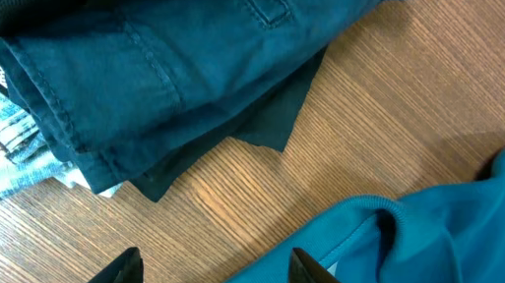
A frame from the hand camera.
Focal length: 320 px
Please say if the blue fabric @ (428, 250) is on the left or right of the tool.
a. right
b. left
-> a.
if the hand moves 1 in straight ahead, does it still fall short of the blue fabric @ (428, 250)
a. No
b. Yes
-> b.
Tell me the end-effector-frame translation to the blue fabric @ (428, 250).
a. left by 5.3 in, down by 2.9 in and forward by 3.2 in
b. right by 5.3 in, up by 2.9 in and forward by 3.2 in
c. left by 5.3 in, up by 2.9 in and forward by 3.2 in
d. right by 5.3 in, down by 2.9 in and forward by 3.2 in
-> d.
